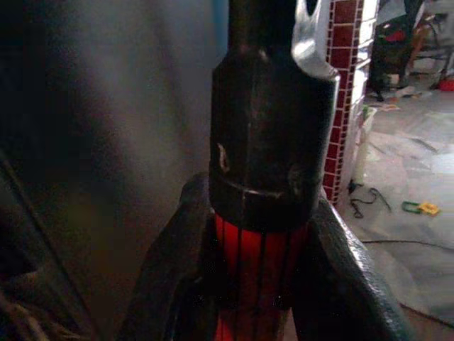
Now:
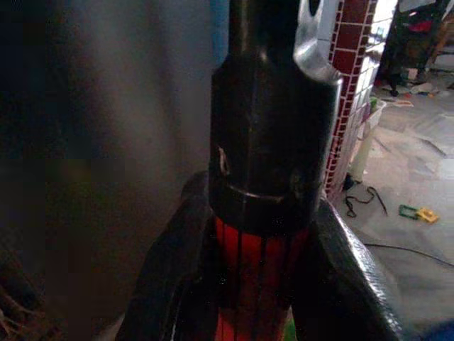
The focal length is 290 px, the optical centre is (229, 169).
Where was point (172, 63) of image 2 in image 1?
[190, 95]
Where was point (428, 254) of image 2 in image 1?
[435, 244]
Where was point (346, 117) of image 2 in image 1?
[345, 126]
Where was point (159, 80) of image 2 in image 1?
[180, 111]
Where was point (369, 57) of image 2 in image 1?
[358, 72]
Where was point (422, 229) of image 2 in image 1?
[426, 222]
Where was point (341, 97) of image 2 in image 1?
[339, 108]
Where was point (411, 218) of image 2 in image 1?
[414, 213]
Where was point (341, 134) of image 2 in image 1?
[343, 141]
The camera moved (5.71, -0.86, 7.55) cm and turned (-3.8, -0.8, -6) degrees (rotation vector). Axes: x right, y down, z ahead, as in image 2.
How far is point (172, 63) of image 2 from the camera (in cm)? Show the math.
Match in image 1: (190, 95)
Lens distortion: small
Corrected for the turn = (190, 95) rotated by (3.8, 0.8, 6) degrees = (202, 71)
Parallax in x = 202 - 172 = 30 px
Pixels from centre = 202 - 229 = -27 px
Depth = (focal length × move right - pixels from centre × move ahead) / parallax = (290 × 5.71 - (-27) × 7.55) / 30 = (1655.9 - (-203.85)) / 30 = 1859.75 / 30 = 62.0 cm
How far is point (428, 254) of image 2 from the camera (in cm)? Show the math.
Match in image 1: (435, 244)
Lens distortion: small
Corrected for the turn = (435, 244) rotated by (3.8, 0.8, 6) degrees = (430, 245)
Parallax in y = 245 - 254 = -9 px, too small to triangulate
Depth ≈ 100.1 cm
